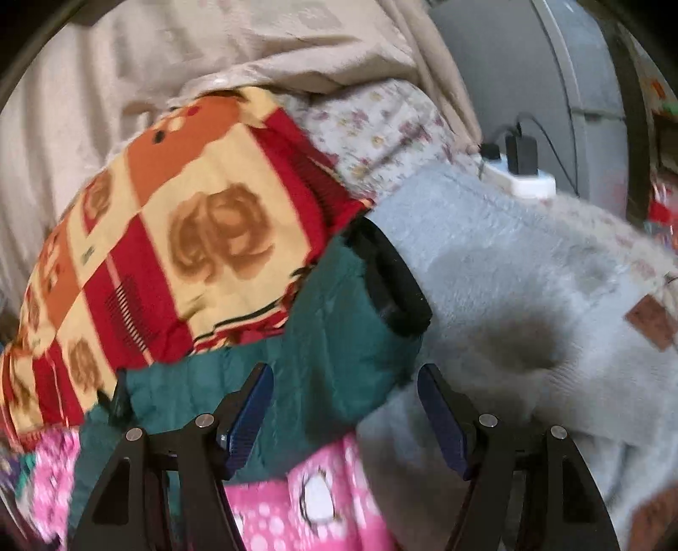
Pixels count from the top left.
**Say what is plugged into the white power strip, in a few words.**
a black plug or adapter with a cable

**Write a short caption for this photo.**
Gripper facing a pile of colorful fabrics

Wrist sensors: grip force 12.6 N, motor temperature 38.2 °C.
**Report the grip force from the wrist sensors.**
12.6 N

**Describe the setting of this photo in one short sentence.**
It is an indoor space heaped with blankets, garments and other fabrics.

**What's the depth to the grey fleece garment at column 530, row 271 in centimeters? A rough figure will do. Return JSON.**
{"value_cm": 12}

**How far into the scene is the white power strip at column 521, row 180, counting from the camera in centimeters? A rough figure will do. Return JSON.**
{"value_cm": 30}

